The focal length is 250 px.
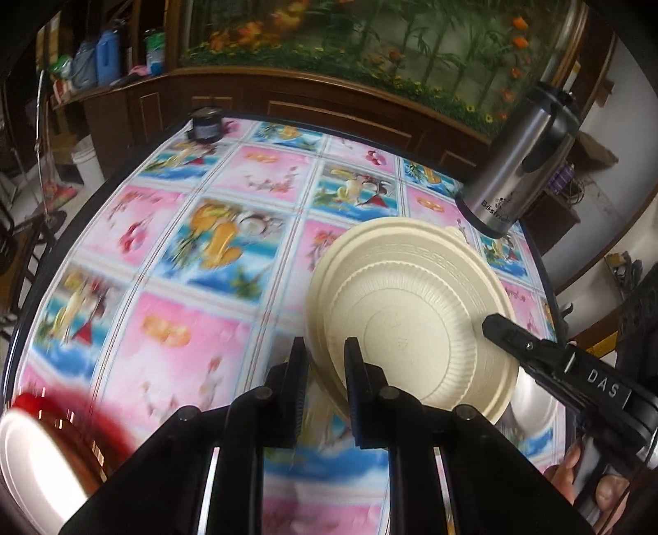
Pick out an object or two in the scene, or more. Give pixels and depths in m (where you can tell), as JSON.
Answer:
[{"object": "white plate", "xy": [535, 406]}, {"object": "tablecloth", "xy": [186, 255], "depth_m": 0.243}, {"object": "cream plate", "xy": [412, 313], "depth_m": 0.178}]

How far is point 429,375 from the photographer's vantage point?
0.155 meters

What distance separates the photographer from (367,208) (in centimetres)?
34.3

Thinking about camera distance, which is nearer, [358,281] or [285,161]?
[358,281]

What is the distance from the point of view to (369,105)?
88.9cm

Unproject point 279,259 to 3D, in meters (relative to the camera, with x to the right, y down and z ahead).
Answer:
(-0.049, -0.021, 0.265)

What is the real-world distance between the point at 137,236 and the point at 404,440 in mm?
322

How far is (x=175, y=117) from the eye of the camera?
37.26 inches

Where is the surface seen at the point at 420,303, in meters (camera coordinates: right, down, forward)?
(0.072, 0.018, 0.183)

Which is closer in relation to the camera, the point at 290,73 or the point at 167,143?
the point at 167,143

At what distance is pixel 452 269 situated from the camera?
0.554 ft

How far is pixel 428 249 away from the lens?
0.554 feet

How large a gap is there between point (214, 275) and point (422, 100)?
1145 mm

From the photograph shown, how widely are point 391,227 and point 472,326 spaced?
9.3 centimetres

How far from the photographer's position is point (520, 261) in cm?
38.2

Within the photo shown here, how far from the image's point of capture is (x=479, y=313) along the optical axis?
0.160m

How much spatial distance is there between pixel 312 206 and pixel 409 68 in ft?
3.311

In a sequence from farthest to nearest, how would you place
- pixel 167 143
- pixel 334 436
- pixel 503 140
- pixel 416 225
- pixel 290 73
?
pixel 290 73 → pixel 167 143 → pixel 503 140 → pixel 334 436 → pixel 416 225
